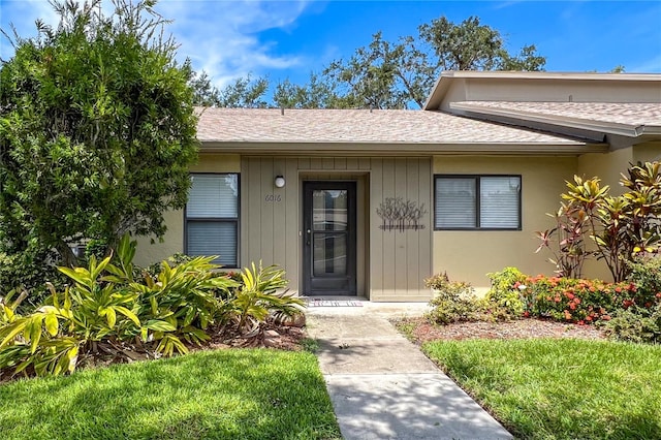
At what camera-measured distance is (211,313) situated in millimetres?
4578

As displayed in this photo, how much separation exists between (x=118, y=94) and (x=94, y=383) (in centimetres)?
299

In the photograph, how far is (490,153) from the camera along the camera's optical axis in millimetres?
7117

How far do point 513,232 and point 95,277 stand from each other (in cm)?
640

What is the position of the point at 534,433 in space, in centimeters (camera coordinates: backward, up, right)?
(-270, -136, 130)

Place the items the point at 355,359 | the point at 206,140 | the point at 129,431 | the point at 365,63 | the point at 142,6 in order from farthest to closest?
the point at 365,63 > the point at 206,140 > the point at 142,6 > the point at 355,359 > the point at 129,431

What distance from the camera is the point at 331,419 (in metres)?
2.83

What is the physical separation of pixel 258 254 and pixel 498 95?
7.07 meters

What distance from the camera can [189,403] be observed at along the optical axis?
2908 mm

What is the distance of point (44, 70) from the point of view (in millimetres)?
4414

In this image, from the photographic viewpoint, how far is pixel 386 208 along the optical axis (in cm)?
731

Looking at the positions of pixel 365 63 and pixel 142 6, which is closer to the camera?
pixel 142 6

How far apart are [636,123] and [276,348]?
6082mm

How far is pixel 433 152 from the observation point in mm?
7027

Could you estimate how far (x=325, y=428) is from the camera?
2.73m

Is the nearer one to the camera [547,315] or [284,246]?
[547,315]

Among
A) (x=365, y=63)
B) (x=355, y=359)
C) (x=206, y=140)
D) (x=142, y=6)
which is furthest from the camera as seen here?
(x=365, y=63)

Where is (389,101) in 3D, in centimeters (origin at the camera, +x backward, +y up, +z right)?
(-2456, 685, 344)

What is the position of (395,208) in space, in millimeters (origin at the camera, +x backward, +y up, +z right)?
(-7320, 205, 1115)

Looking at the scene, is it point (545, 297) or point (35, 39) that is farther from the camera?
point (545, 297)

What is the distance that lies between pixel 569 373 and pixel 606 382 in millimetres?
280

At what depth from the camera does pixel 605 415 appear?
286cm

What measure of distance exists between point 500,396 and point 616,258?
4.00 m
